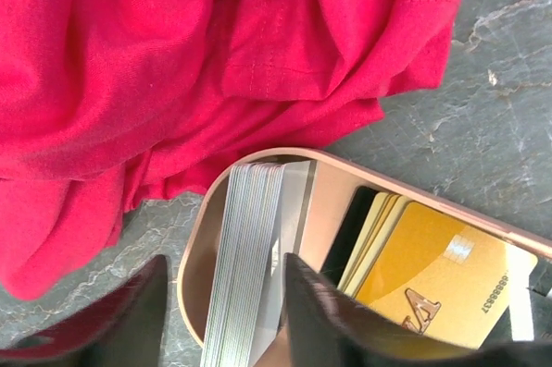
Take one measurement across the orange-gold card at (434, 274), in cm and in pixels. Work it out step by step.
Real size ≈ 5.4 cm
Edge pixels: (382, 250), (505, 307)
Apparent size = √((505 − 382)² + (307 − 250)²) = 136 px
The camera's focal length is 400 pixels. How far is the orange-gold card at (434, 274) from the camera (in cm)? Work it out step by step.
Depth = focal length × real size / apparent size = 400 × 5.4 / 136 = 15.9 cm
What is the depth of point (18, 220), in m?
0.18
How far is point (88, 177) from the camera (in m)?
0.15
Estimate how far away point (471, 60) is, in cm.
16.8
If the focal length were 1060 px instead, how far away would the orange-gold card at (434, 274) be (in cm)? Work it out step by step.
Depth = focal length × real size / apparent size = 1060 × 5.4 / 136 = 42.1 cm
